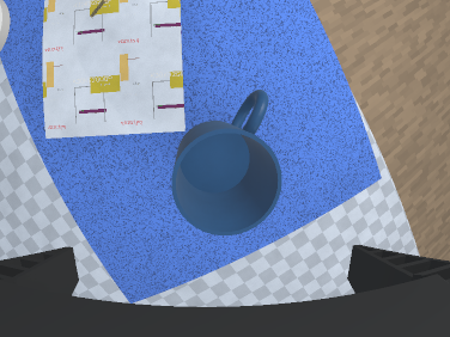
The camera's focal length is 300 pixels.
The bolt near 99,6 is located 9.8 inches from the end effector's fingertips.
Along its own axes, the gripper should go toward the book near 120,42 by 3.3 inches to the left and 4.7 inches up.
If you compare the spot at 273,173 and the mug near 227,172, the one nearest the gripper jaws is the spot at 273,173.
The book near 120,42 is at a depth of 10.3 inches.
